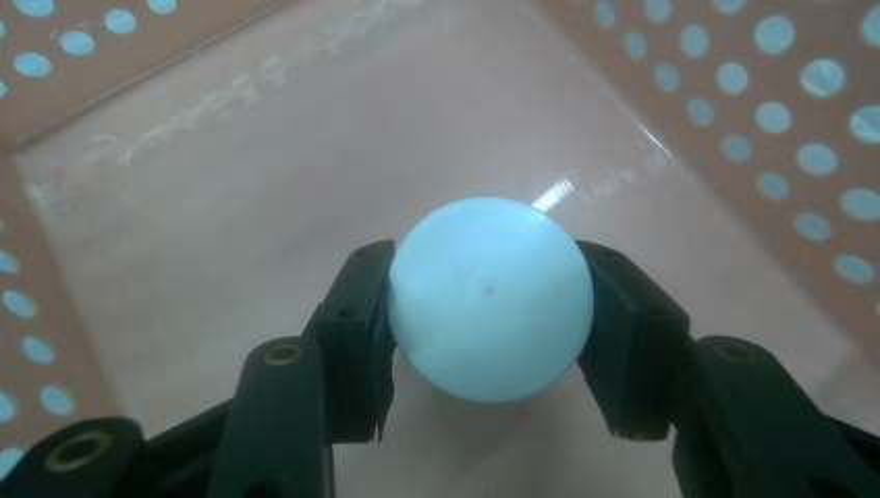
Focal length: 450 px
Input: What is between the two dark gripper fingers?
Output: A pale blue-white ball
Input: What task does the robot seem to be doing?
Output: Picking up or placing a ball
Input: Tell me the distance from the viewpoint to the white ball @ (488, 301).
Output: Roughly 74 millimeters
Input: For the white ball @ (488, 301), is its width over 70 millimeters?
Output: No
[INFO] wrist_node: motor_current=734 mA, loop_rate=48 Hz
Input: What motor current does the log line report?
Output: The log line reports a motor current of 734 mA.
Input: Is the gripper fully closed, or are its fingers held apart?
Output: Held apart, partly open
